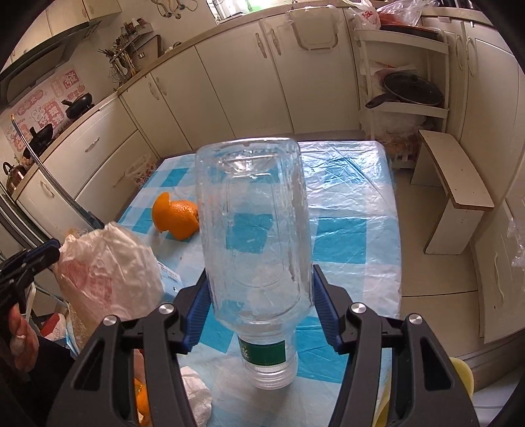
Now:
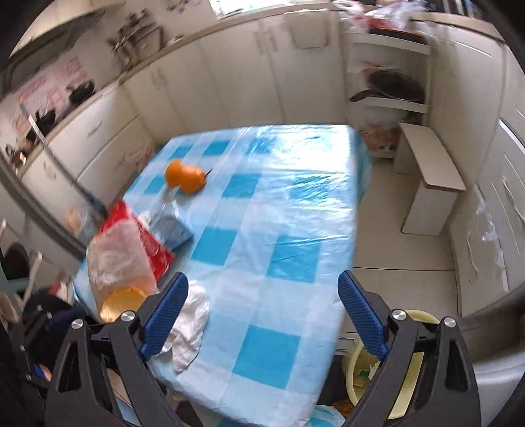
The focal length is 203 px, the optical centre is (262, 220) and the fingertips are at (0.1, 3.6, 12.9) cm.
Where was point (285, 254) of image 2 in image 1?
[308, 344]
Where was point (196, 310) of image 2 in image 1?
[196, 405]
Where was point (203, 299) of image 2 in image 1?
[203, 395]
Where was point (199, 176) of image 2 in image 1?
[192, 216]
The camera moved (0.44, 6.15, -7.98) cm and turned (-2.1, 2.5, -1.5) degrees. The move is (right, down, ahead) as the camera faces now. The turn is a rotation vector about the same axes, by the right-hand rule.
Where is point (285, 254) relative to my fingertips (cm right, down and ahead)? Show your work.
Match in image 1: (308, 344)
Lens distortion: too large to triangulate
Estimated depth ≈ 23.1 cm
Right of the camera = (x - centre x) * depth / focal length = (285 - 262) * 23.1 / 203 = 2.6 cm
Down from the camera = (y - centre y) * depth / focal length = (254 - 220) * 23.1 / 203 = 3.9 cm
From the fingertips = (right, down, depth) - fingertips = (2.6, 3.9, 23.1) - (0.1, 3.6, 12.9) = (2.5, 0.3, 10.2) cm
Between the fingers? no
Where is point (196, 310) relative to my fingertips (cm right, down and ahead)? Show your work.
Match in image 1: (196, 405)
Lens distortion: too large to triangulate
Estimated depth ≈ 19.9 cm
Right of the camera ≈ -7.3 cm
Down from the camera ≈ 9.9 cm
From the fingertips = (right, down, depth) - fingertips = (-7.3, 9.9, 19.9) - (0.1, 3.6, 12.9) = (-7.4, 6.3, 7.0) cm
Between the fingers? no
